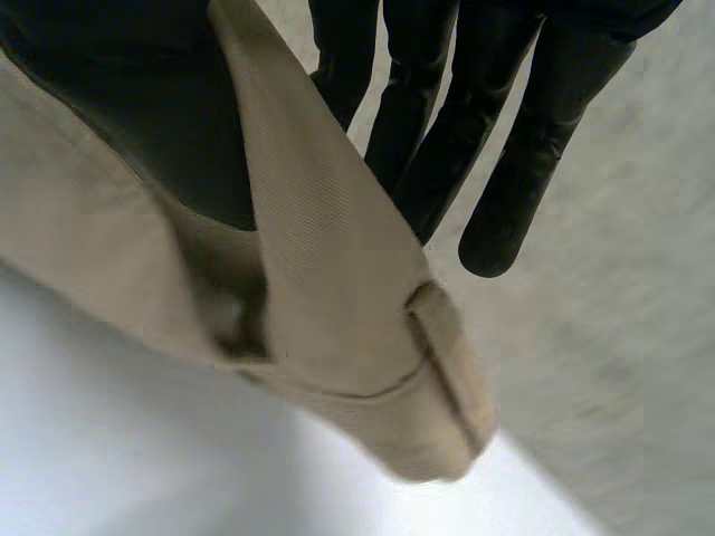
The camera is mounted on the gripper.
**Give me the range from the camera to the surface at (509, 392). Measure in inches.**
22.9 in.

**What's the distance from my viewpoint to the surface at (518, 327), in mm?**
573 mm.

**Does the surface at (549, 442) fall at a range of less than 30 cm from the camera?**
Nope.

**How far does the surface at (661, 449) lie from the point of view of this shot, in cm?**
50.3 cm.

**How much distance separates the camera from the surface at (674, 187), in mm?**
486 mm.

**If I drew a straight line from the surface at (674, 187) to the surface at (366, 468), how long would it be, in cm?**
44.8 cm.

